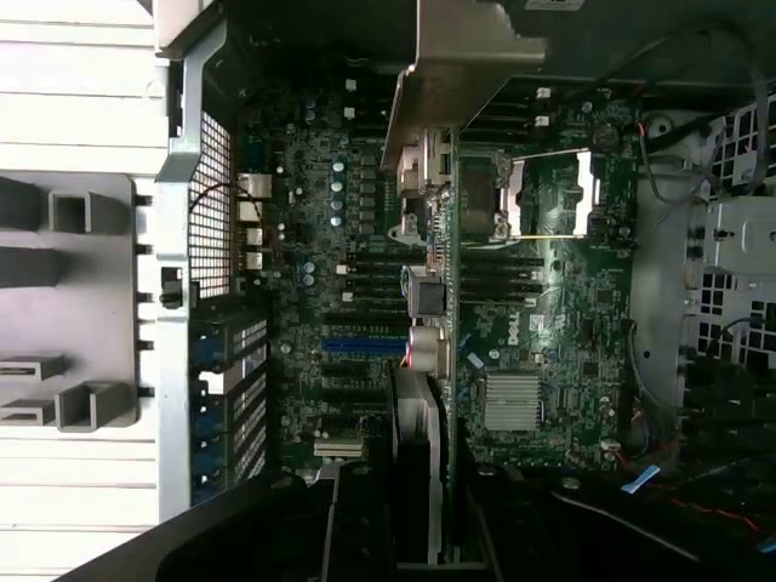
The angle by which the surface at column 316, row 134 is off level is 3°.
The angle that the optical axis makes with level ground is 87°.
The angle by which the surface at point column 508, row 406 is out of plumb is 89°.
